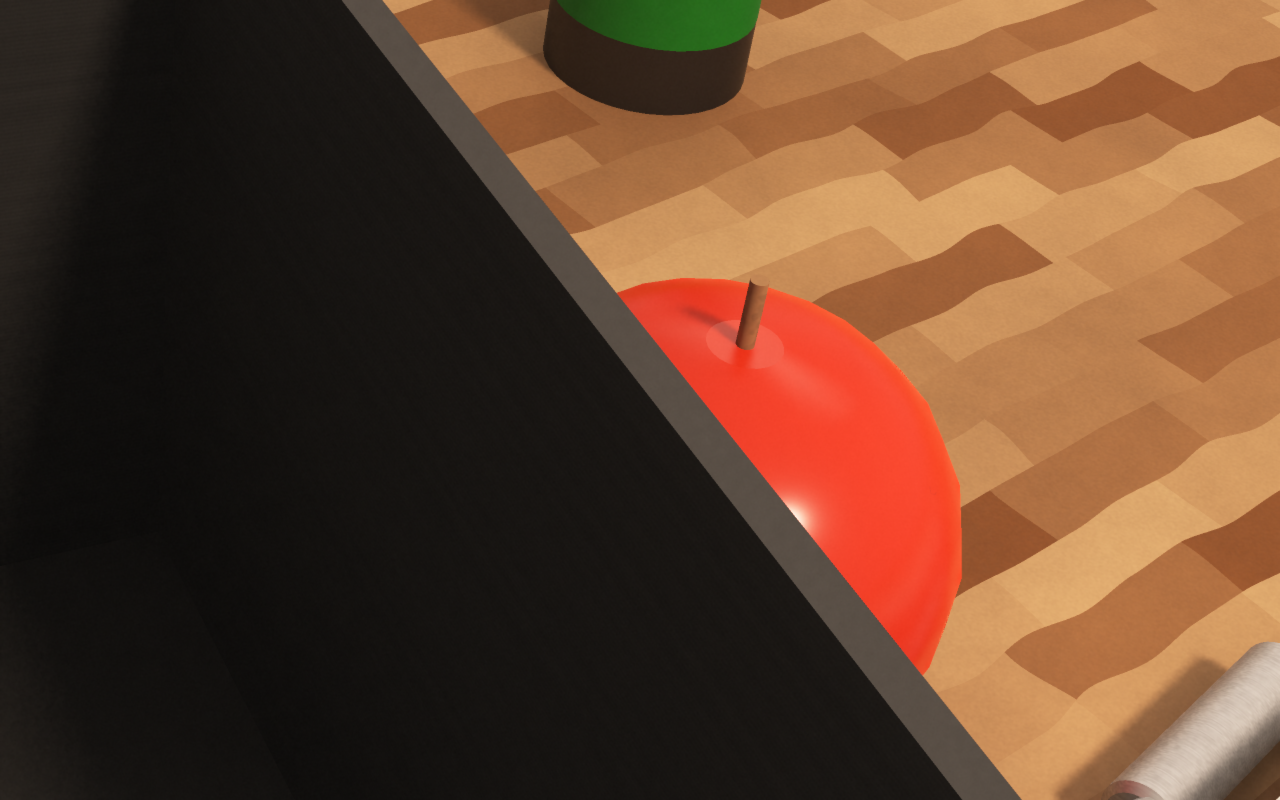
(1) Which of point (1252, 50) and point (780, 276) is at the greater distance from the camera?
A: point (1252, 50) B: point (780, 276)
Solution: A: point (1252, 50)
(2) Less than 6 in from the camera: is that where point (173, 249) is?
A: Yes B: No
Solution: B: No
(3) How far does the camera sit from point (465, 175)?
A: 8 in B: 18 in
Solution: A: 8 in
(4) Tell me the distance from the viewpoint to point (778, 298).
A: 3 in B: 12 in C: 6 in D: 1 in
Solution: B: 12 in
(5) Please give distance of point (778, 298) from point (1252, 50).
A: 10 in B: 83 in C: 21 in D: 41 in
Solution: A: 10 in
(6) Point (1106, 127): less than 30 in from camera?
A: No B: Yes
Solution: B: Yes
